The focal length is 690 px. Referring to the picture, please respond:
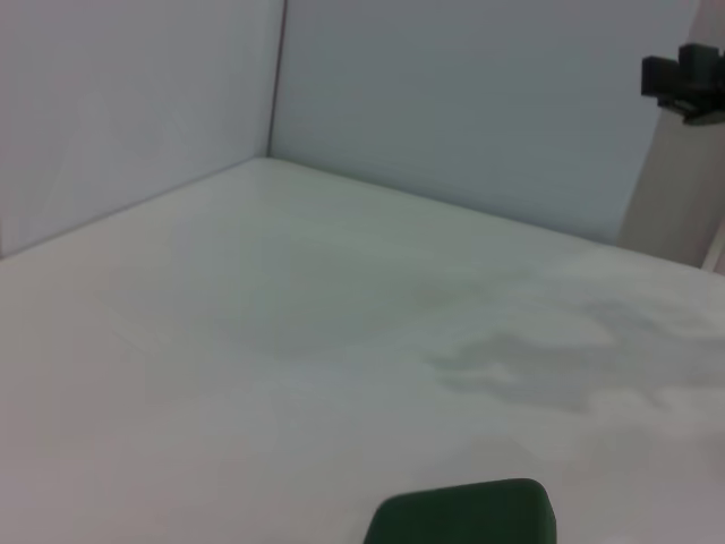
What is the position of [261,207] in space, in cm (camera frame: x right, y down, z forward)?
(-8.4, -6.0, 61.6)

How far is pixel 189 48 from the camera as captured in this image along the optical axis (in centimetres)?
58.1

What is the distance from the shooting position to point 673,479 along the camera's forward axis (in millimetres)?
354

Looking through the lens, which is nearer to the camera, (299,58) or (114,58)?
(114,58)

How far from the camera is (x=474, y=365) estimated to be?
425mm

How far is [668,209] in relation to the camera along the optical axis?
1681mm

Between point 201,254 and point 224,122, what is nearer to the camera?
point 201,254

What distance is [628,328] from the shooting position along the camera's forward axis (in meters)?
0.514

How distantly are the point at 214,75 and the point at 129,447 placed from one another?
41.3cm

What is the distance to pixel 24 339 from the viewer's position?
0.371 m

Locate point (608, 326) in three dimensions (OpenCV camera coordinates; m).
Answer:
(0.187, 0.038, 0.510)

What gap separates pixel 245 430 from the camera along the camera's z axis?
0.332 metres

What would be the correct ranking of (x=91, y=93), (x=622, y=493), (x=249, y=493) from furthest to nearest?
(x=91, y=93), (x=622, y=493), (x=249, y=493)

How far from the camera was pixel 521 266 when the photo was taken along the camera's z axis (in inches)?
23.35

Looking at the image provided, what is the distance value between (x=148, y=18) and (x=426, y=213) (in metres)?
0.307

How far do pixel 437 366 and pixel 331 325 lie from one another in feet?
0.239

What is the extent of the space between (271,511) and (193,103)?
0.423 m
